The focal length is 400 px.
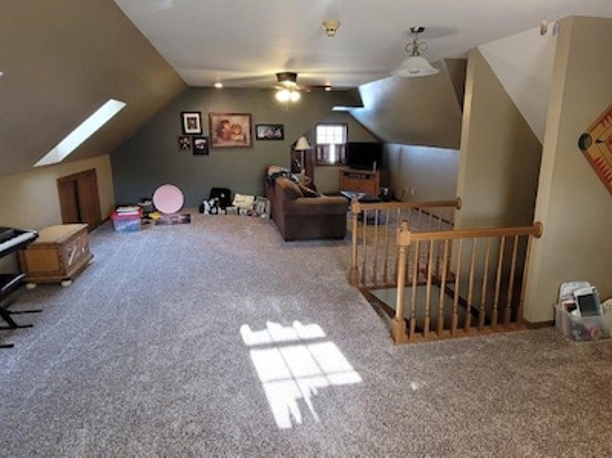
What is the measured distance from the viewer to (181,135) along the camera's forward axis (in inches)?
282

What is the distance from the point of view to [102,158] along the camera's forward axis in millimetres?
6612

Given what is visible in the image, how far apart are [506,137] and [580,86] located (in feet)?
3.51

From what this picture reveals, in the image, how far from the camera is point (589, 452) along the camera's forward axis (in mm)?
1776

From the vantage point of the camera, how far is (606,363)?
2.45 m

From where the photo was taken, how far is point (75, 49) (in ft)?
8.65

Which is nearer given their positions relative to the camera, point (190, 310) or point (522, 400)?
point (522, 400)

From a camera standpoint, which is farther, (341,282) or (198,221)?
(198,221)

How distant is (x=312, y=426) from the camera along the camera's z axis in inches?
77.9

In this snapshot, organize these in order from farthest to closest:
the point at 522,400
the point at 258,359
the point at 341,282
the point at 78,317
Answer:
the point at 341,282 → the point at 78,317 → the point at 258,359 → the point at 522,400

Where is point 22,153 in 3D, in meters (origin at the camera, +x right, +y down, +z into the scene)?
(-2.39, -0.63, 3.46)

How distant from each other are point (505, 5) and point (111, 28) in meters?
2.47

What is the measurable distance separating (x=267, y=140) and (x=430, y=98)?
3323 mm

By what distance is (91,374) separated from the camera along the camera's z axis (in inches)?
96.3

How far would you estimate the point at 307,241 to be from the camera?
5.31m

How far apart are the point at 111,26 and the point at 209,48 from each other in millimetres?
1101

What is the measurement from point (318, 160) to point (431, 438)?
7.50 metres

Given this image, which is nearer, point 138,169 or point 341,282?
point 341,282

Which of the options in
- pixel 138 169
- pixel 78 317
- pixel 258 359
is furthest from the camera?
pixel 138 169

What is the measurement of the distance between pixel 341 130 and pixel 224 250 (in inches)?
192

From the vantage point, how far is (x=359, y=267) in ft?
14.2

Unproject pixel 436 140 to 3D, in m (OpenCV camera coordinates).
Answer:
(2.08, -1.41, 6.30)

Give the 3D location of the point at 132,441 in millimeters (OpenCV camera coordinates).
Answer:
(-811, 1001, 1910)
